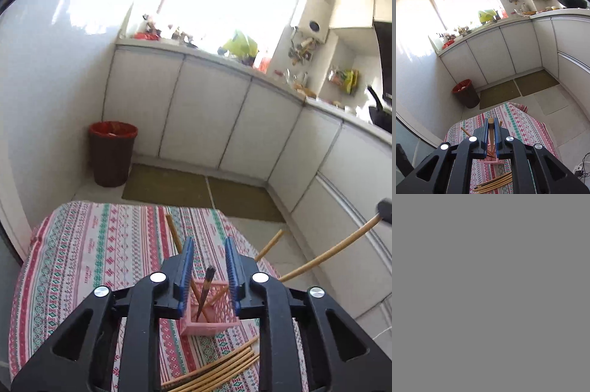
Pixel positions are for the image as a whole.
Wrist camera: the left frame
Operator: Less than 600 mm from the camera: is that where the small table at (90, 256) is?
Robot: Yes.
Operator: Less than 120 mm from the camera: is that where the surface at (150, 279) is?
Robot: Yes.
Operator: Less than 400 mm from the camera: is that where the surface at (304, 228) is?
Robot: No.
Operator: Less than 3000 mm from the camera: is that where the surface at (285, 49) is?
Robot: Yes.
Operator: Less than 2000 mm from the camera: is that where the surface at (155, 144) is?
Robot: Yes.
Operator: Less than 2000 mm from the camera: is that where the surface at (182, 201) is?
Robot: Yes.
